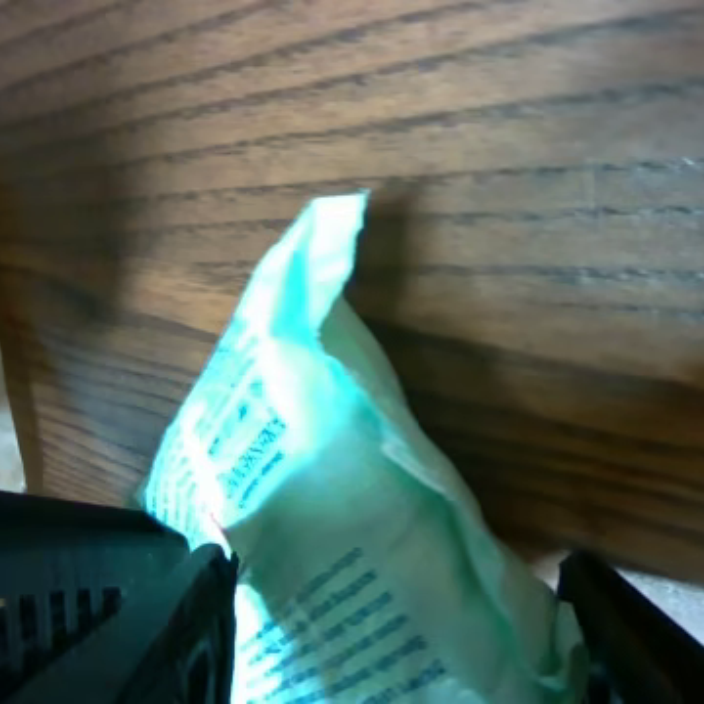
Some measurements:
### Compute the distance between the fingertips and the packet at (x=394, y=613).
approximately 1.0 cm

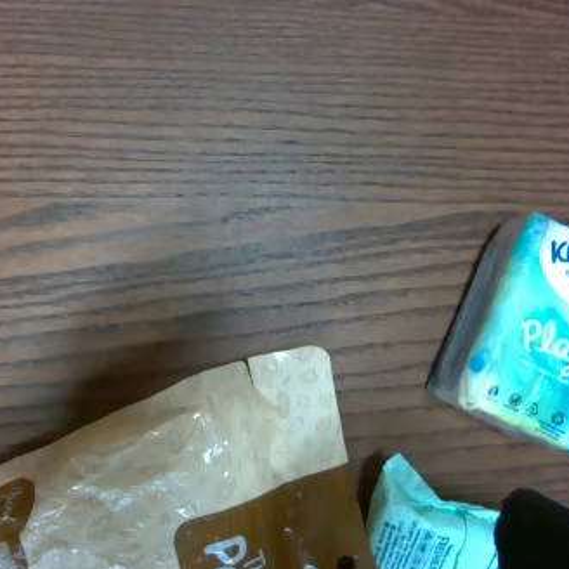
### Compute the distance between the fingertips and the teal-and-white wipes packet at (x=555, y=288).
approximately 15.9 cm

